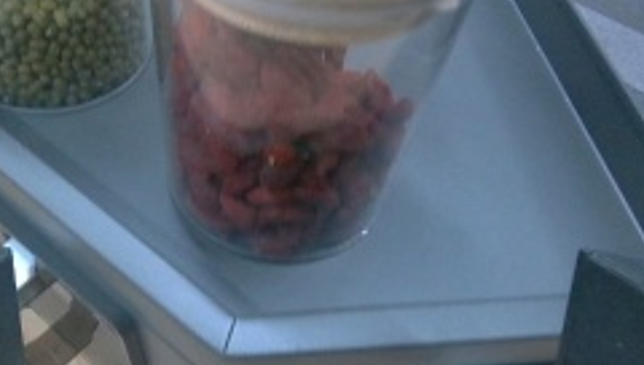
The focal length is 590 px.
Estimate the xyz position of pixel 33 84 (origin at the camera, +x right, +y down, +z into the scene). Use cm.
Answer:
(-8.7, -3.0, 16.7)

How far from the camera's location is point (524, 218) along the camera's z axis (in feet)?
0.582

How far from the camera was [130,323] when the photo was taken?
146mm

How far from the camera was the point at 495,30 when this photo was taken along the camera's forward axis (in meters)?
0.228

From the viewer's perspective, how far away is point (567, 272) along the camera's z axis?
0.169 meters

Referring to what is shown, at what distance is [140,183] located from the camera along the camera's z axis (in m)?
0.165

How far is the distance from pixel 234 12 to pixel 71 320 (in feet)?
0.437

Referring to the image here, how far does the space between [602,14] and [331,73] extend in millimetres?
1687

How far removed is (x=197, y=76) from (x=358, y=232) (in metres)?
0.066

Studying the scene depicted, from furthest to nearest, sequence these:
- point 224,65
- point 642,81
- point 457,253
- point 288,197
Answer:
point 642,81, point 457,253, point 288,197, point 224,65

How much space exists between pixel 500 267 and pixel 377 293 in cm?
3.6

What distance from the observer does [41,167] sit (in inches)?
5.46

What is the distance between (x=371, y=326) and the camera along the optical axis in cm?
12.7

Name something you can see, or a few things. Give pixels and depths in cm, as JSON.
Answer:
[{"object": "red jar", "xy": [288, 111], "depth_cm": 11.4}]

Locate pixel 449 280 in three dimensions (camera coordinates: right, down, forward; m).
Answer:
(0.034, 0.027, 0.161)

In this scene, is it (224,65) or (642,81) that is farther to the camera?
(642,81)

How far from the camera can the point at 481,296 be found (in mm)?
160

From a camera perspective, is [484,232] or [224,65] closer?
[224,65]
